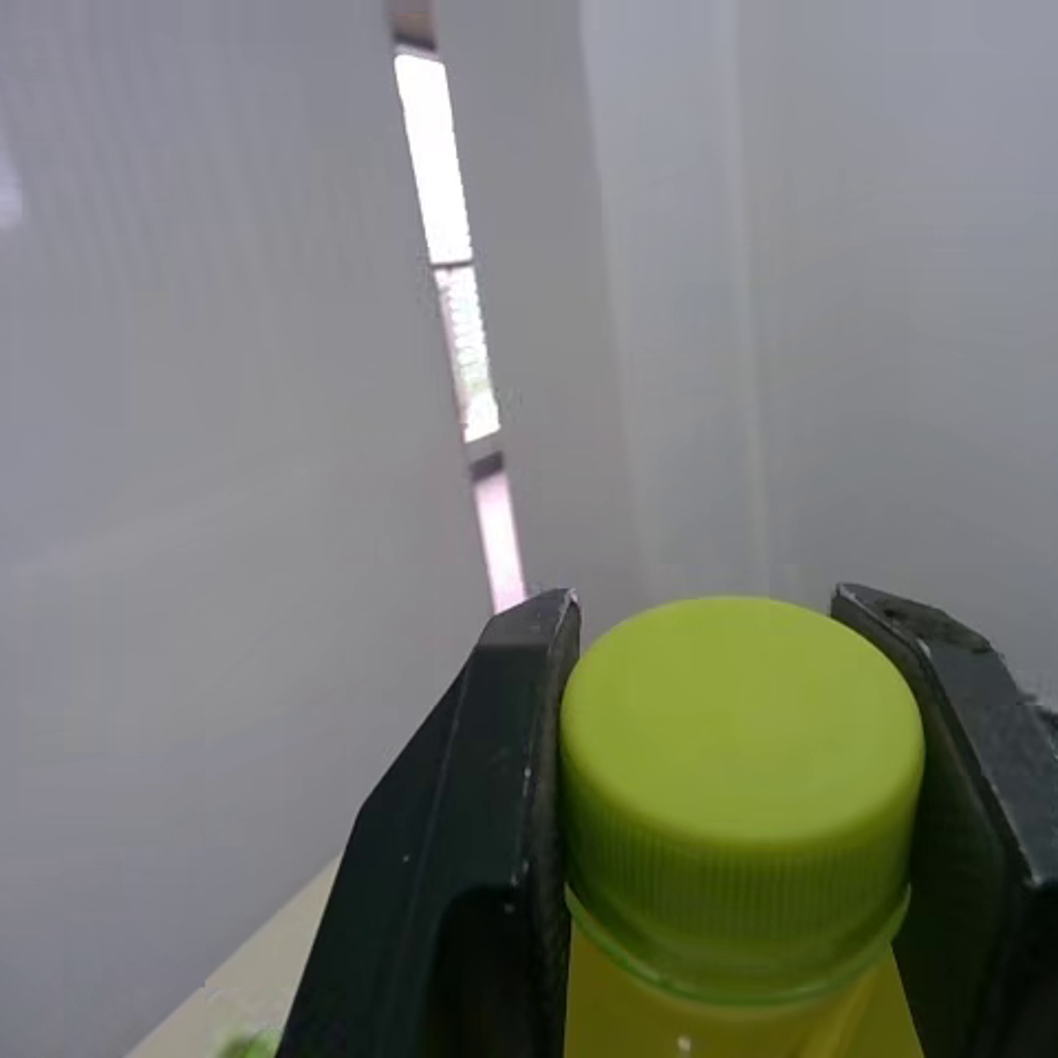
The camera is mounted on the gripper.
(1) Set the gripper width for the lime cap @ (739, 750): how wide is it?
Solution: 28 millimetres wide.
